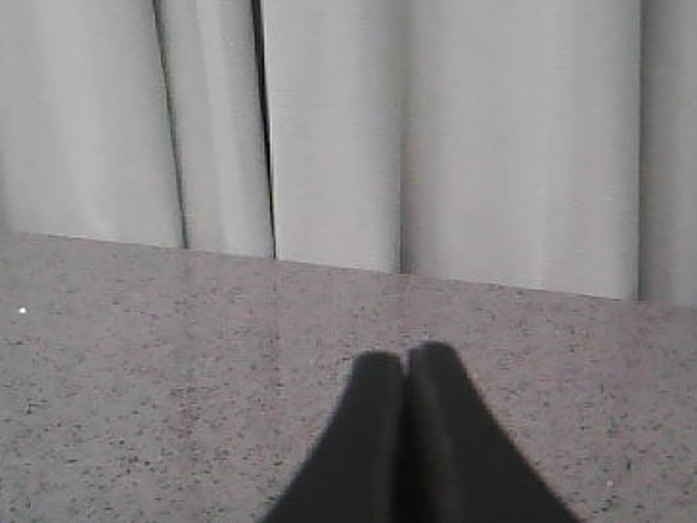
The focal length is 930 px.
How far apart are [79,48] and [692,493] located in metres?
0.513

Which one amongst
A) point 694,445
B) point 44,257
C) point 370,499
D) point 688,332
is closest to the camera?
point 370,499

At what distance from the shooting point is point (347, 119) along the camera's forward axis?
0.652 m

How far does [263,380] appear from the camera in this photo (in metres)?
0.551

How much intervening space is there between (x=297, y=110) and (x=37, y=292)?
0.711 ft

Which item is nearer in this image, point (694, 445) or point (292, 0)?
point (694, 445)

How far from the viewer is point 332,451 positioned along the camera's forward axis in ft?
0.297

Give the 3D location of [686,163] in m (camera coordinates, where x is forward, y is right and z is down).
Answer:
(0.606, 0.224, -0.064)

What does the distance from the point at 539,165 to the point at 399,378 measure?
1.766 ft

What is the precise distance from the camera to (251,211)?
70.5 centimetres

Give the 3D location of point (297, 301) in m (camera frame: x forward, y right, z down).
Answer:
(0.645, -0.034, 0.027)

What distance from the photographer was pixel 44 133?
2.488 feet

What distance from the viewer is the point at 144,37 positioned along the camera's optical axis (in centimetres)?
68.5

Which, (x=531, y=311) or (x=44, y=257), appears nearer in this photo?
(x=531, y=311)

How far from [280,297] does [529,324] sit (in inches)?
6.66

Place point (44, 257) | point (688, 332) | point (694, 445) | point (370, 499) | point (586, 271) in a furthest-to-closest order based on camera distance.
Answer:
1. point (44, 257)
2. point (586, 271)
3. point (688, 332)
4. point (694, 445)
5. point (370, 499)

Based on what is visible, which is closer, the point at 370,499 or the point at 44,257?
the point at 370,499

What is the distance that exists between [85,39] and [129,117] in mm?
65

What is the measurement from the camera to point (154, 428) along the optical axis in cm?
51.0

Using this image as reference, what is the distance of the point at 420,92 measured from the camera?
65.5cm

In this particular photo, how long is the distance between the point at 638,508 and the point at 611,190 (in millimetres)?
243

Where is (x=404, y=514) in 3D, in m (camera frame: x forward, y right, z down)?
(0.093, 0.006, 0.024)

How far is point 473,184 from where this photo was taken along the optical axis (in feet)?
2.169
